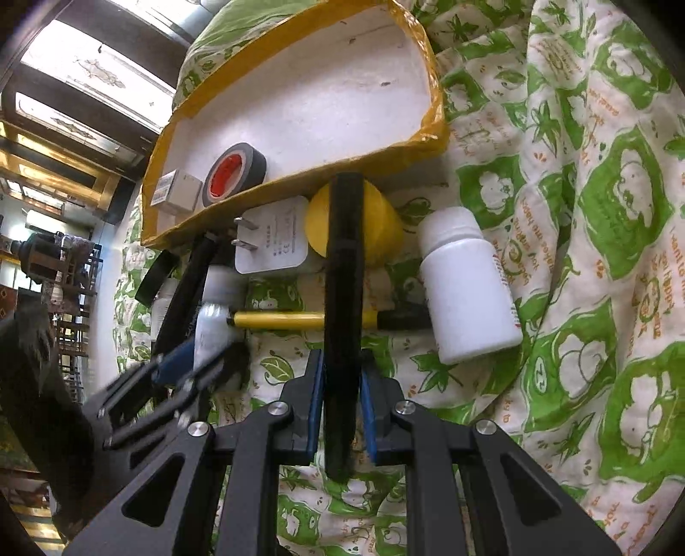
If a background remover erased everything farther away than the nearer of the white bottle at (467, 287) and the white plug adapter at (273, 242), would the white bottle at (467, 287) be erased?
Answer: no
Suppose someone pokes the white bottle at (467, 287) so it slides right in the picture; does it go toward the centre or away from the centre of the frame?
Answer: away from the centre
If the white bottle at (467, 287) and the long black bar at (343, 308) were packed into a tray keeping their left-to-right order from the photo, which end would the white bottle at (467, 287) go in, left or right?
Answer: right
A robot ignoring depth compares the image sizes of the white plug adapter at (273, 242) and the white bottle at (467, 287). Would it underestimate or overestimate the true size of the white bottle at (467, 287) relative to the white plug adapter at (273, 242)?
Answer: overestimate
